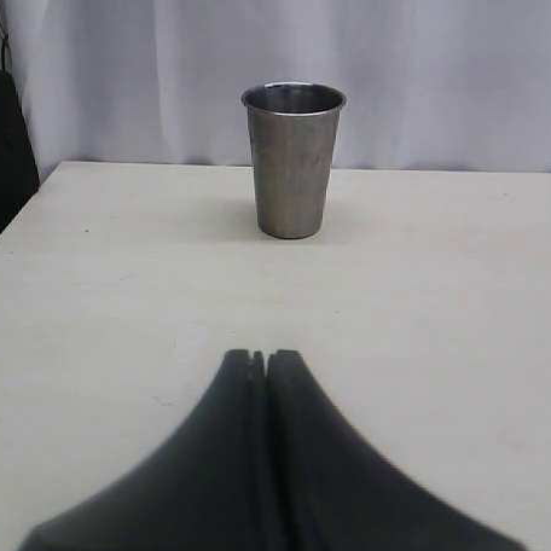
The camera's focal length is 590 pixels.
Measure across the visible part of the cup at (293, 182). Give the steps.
Real size: about 14.7 cm
Opposite edges: (293, 82), (293, 238)
Size in the image = 238 - 82 = 156 px
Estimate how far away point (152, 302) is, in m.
0.467
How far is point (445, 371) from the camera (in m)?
0.404
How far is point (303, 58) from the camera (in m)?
0.625
